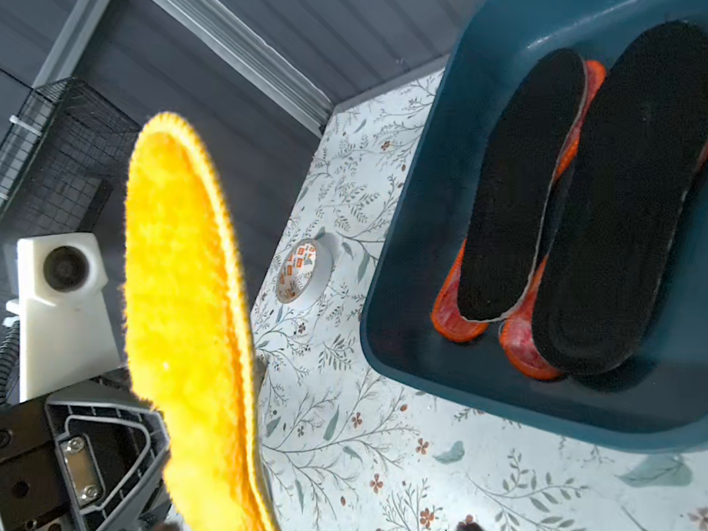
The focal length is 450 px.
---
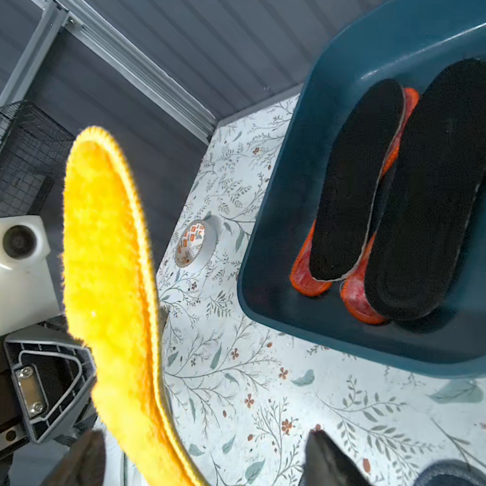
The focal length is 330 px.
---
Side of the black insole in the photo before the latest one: right.
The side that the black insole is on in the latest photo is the right.
